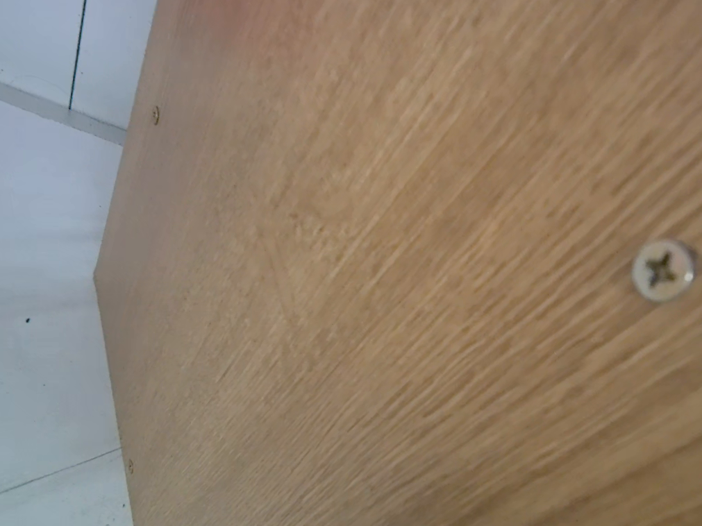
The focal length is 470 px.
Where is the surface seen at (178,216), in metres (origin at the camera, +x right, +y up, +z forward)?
(-0.067, 0.016, 0.213)

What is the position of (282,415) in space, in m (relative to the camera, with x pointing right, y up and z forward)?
(-0.018, -0.041, 0.133)

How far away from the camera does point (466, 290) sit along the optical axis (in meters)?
0.078

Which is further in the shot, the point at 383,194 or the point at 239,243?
the point at 239,243

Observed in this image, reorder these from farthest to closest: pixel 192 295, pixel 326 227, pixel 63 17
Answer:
pixel 63 17
pixel 192 295
pixel 326 227

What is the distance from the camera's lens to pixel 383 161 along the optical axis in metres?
0.099

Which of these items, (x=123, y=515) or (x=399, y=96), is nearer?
(x=399, y=96)

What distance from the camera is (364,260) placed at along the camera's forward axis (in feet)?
0.343

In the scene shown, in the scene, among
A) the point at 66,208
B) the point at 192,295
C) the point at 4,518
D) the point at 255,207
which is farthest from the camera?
the point at 66,208

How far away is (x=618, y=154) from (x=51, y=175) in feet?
1.280

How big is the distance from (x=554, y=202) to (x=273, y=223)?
0.094m

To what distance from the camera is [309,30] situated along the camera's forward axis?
0.415 feet

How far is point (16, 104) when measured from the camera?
0.390m

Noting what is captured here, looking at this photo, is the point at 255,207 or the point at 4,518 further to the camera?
the point at 4,518

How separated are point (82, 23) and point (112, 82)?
0.136 ft

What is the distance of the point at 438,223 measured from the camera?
8.5cm

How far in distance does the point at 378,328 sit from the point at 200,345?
109 mm

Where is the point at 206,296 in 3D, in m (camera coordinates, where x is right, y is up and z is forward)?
(-0.050, -0.013, 0.185)

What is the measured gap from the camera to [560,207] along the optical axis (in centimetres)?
6.1

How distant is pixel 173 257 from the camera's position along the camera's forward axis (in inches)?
8.49

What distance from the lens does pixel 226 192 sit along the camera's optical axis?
17.4 centimetres

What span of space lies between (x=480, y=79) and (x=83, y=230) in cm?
33.9
